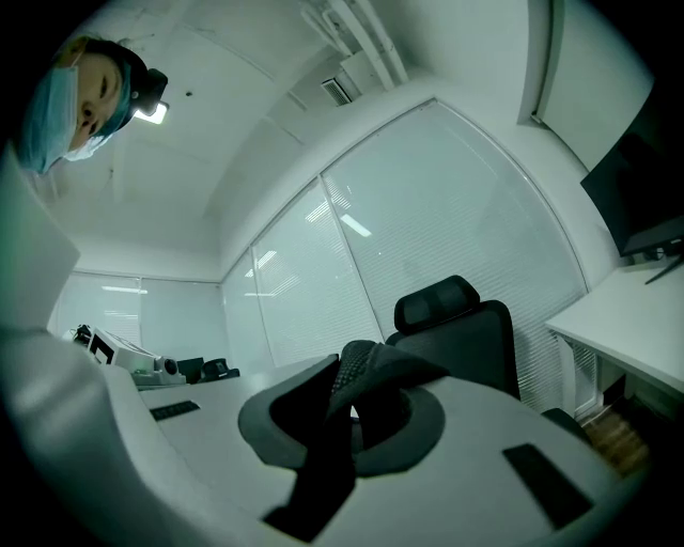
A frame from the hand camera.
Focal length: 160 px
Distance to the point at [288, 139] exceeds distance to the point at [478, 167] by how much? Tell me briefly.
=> About 0.92 m further away.
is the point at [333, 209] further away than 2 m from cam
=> nope
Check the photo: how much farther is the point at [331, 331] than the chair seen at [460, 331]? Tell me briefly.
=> Estimated 0.55 m.
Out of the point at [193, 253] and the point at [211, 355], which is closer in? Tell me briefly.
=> It's the point at [211, 355].
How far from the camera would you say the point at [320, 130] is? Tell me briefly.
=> 1.41 m or so.
